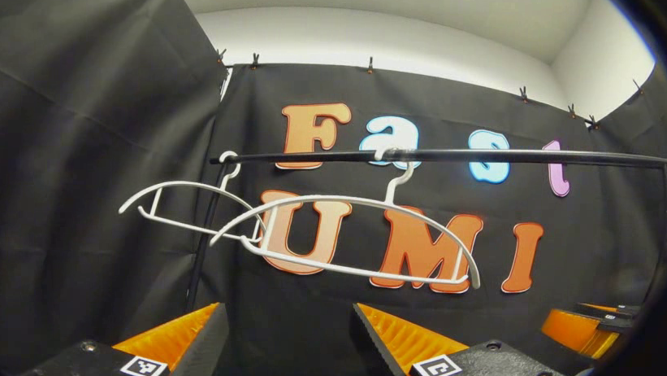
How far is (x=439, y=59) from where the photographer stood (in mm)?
1767

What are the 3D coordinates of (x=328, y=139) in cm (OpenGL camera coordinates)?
(-1.5, 20.6, -96.5)

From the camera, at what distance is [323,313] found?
774mm

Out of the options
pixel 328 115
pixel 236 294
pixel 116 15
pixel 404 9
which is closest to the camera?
pixel 116 15

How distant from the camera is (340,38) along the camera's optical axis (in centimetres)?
190.4

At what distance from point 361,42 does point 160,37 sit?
1738mm

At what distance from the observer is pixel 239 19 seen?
193.7 cm

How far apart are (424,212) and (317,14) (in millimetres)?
2269

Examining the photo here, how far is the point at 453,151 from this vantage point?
308 mm

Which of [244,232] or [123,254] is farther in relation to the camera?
[244,232]

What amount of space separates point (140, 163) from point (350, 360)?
1020mm

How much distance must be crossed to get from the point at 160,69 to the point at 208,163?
0.49 metres

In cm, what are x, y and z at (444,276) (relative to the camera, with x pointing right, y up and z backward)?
(37.9, -32.8, -76.5)

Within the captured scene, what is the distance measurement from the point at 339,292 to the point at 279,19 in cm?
250.8

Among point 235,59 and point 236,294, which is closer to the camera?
point 236,294

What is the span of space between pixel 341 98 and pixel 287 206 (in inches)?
21.74

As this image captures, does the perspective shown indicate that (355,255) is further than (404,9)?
No

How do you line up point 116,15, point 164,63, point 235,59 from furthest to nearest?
point 235,59 → point 164,63 → point 116,15

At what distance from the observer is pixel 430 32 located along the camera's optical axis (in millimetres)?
1872

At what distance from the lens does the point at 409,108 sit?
3.265 feet

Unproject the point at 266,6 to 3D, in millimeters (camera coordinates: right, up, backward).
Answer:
(-582, 2066, -1932)

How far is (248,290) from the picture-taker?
0.83 meters

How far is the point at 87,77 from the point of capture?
367 mm
